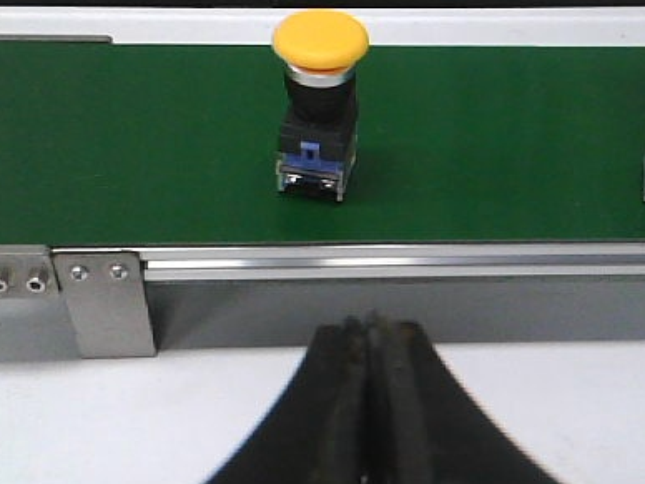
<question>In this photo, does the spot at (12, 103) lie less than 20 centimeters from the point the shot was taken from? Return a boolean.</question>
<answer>False</answer>
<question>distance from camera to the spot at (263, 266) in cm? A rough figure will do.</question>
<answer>34 centimeters.</answer>
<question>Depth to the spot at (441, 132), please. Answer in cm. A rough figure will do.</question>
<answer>39 centimeters.</answer>
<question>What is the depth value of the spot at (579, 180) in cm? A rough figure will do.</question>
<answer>37 centimeters.</answer>
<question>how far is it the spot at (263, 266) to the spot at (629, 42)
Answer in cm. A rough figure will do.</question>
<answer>37 centimeters.</answer>
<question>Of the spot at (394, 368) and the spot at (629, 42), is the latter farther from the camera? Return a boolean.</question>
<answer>True</answer>
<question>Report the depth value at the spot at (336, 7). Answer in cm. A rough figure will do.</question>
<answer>61 centimeters.</answer>
